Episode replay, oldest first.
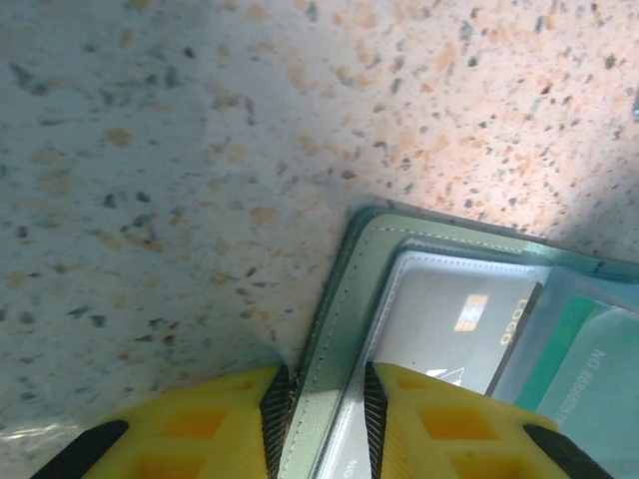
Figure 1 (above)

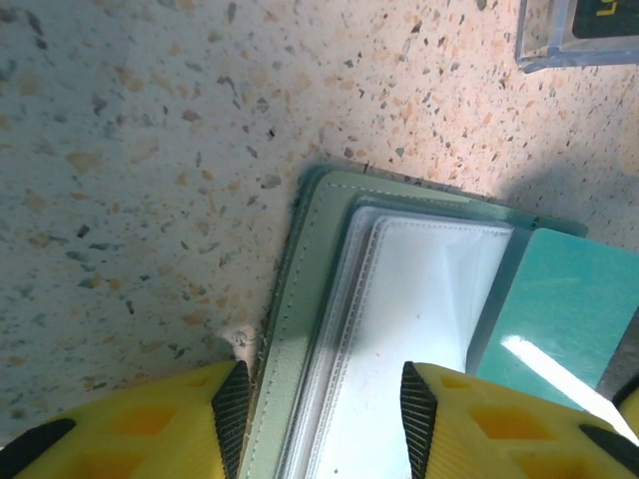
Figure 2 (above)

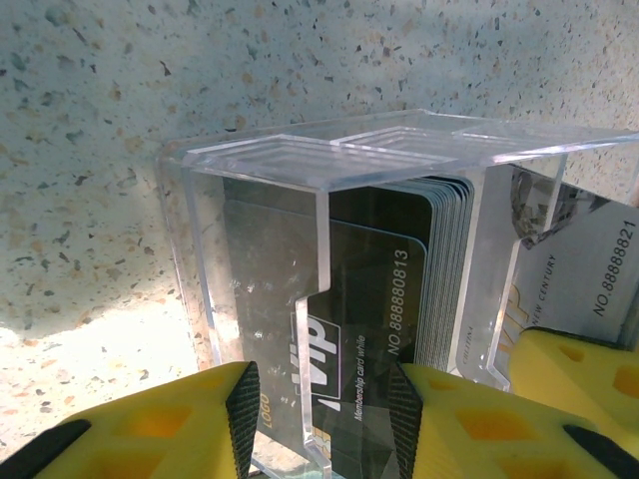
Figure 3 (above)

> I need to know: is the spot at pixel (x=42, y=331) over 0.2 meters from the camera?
no
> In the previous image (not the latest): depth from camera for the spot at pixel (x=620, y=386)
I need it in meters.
0.123 meters
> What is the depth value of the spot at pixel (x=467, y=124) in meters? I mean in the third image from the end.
0.085 meters
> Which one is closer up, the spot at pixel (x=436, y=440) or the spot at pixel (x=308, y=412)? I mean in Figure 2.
the spot at pixel (x=436, y=440)
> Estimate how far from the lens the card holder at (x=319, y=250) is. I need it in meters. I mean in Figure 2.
0.091 meters
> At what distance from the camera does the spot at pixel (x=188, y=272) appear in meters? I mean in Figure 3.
0.112 meters
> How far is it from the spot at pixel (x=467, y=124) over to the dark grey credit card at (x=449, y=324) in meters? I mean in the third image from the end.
0.050 meters
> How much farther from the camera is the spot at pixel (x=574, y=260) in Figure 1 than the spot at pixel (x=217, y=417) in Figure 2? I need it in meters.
0.057 meters
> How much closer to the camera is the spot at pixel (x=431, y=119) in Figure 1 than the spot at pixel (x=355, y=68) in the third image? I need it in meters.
0.041 meters
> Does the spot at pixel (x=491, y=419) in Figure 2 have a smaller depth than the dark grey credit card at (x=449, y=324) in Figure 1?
yes
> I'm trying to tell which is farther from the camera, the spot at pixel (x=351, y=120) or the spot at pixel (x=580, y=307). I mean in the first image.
the spot at pixel (x=580, y=307)
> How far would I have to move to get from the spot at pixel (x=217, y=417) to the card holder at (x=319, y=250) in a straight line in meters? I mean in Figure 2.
0.041 meters
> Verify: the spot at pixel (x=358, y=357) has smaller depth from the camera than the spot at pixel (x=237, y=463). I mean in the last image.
no
